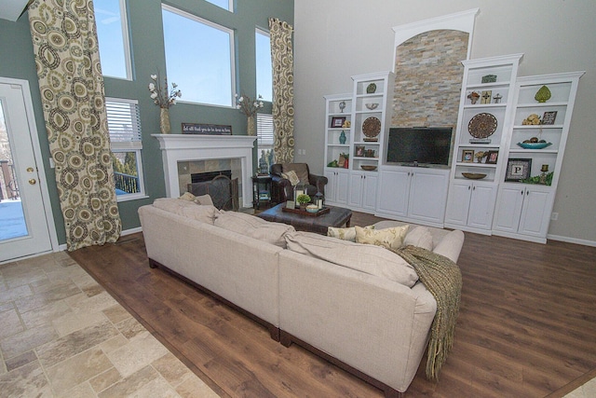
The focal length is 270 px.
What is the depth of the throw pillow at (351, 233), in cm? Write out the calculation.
Edge pixels: (327, 230), (374, 227)
True size ≈ 34.4 cm
Size in pixels = sqrt((374 - 327)^2 + (230 - 227)^2) = 47 px
Depth = focal length * true size / size in pixels = 270 * 34.4 / 47 = 197.6 cm
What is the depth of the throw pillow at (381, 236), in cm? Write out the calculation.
Edge pixels: (355, 238), (405, 236)
True size ≈ 35.2 cm
Size in pixels = sqrt((405 - 355)^2 + (238 - 236)^2) = 50 px
Depth = focal length * true size / size in pixels = 270 * 35.2 / 50 = 190.1 cm
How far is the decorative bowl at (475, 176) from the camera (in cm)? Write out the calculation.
Edge pixels: (461, 174), (486, 176)
True size ≈ 38.6 cm
Size in pixels = sqrt((486 - 461)^2 + (176 - 174)^2) = 25 px
Depth = focal length * true size / size in pixels = 270 * 38.6 / 25 = 416.9 cm
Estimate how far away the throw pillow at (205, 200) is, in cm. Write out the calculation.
Edge pixels: (195, 198), (212, 200)
True size ≈ 21.2 cm
Size in pixels = sqrt((212 - 195)^2 + (200 - 198)^2) = 17 px
Depth = focal length * true size / size in pixels = 270 * 21.2 / 17 = 336.7 cm
